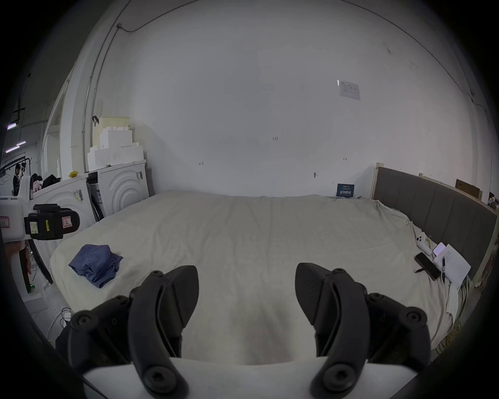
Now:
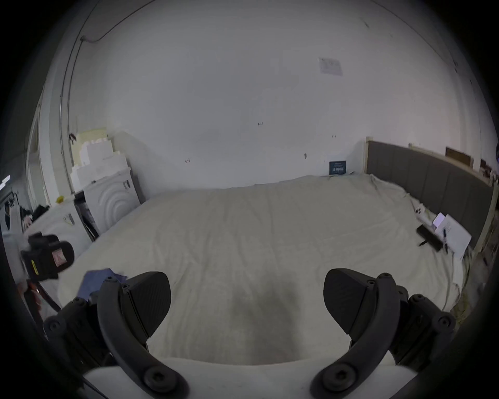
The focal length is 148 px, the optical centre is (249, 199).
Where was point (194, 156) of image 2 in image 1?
[208, 160]
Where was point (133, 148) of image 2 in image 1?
[151, 142]
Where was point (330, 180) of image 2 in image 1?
[335, 201]
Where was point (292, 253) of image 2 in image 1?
[284, 262]
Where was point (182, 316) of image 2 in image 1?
hidden
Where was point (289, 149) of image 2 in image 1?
[299, 166]
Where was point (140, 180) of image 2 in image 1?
[153, 174]
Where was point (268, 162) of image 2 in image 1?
[277, 176]
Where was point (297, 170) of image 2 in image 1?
[305, 188]
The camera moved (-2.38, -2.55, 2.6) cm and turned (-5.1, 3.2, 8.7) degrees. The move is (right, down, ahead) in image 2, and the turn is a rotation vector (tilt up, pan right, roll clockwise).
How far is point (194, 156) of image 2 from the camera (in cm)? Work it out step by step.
Same point in image 1: (208, 160)
Lens distortion: small
With the camera's turn undone = (208, 160) rotated by (5.1, -3.2, -8.7) degrees = (191, 152)
Shift in y = 152 - 156 = -4 px, too small to triangulate
Estimated depth: about 114.8 cm
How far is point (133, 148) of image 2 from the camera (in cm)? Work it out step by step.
Same point in image 1: (151, 142)
Lens distortion: too large to triangulate
Estimated depth: about 110.7 cm
